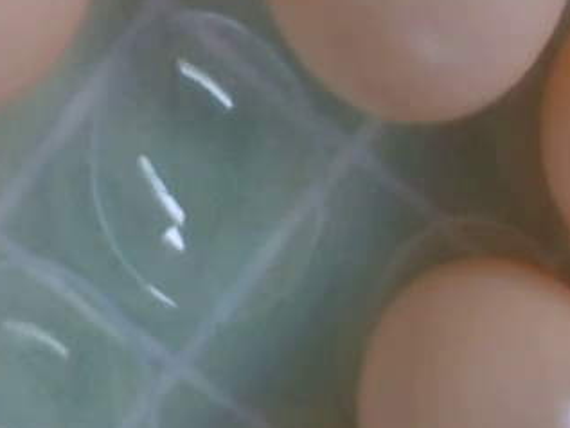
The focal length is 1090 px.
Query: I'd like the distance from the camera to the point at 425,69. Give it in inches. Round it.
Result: 6 inches
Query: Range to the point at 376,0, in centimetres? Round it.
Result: 14 centimetres
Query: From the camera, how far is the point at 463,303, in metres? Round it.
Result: 0.16 metres
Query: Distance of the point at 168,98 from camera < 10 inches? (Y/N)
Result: Y
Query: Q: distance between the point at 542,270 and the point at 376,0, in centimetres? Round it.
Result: 7 centimetres
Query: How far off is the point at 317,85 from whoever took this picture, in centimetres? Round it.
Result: 18 centimetres
